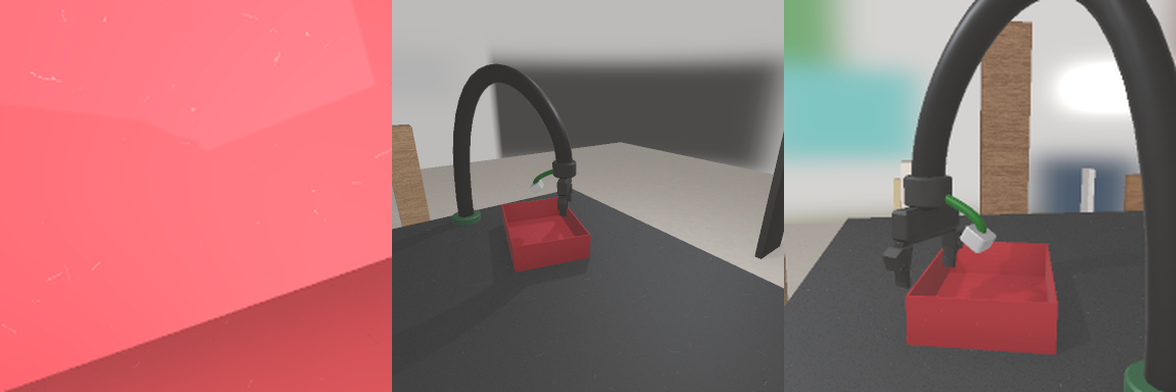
> From the camera's point of view, is the spot at [175, 171] more than 0.066 m away? Yes or no?
yes
> How far is the spot at [125, 326] from me, looking through this camera? Round it. Tell me briefly.
About 0.14 m.
> what is distance of the spot at [211, 356] to the camera
Round it. Tell me briefly.
0.13 m.
> If I'm looking through this camera, how far away is the spot at [207, 216]? Round it. Tell me briefly.
Around 0.13 m.
> Can you tell how far the spot at [114, 232] is from the camera? Round it. Tell me briefly.
Looks like 0.14 m.
